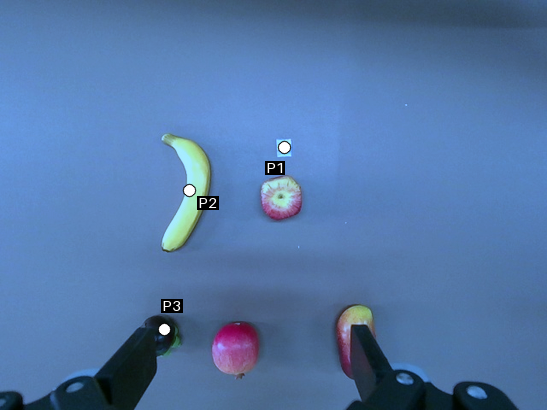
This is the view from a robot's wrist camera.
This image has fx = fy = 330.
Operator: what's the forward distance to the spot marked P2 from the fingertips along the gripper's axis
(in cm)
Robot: 36.7 centimetres
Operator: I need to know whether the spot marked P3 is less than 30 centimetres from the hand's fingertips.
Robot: No
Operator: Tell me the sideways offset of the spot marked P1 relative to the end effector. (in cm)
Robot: Right: 2.3 centimetres
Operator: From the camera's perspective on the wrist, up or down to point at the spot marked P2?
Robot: Up
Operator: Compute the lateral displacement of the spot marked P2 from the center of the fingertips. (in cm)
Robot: Left: 12.8 centimetres
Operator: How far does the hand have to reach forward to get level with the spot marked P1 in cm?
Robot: 40.1 centimetres
